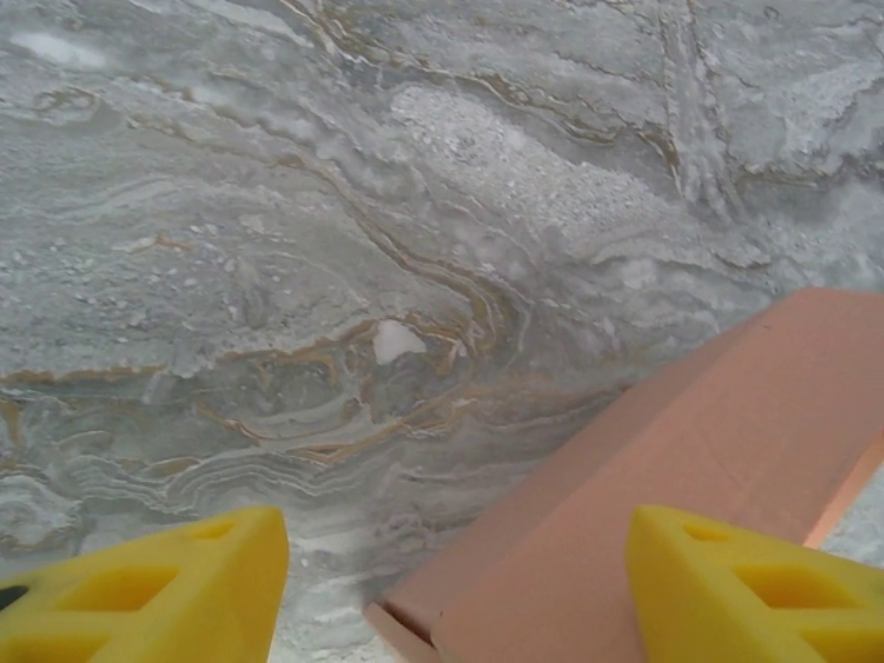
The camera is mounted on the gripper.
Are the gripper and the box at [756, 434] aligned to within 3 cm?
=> no
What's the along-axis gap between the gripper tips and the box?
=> 2.6 cm
